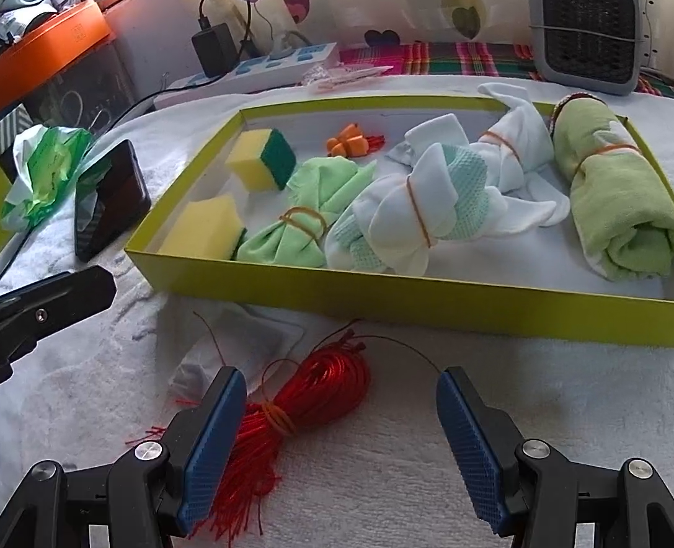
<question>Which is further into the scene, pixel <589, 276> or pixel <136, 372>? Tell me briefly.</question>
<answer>Pixel <136, 372> is farther.</answer>
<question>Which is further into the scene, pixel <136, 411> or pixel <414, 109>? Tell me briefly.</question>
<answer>Pixel <414, 109> is farther.</answer>
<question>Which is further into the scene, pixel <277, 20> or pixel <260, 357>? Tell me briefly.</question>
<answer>Pixel <277, 20> is farther.</answer>
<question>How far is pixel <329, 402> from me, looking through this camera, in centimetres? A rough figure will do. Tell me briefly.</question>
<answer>13 centimetres.</answer>
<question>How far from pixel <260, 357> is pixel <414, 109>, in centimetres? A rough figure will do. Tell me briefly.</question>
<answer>Estimated: 18 centimetres.</answer>
